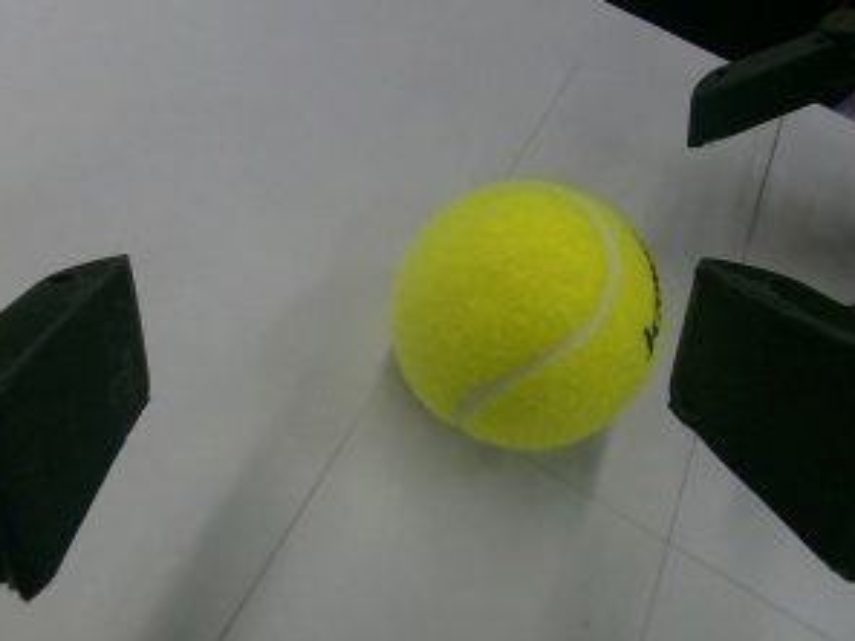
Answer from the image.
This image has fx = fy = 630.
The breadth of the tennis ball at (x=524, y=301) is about 6.1 centimeters.
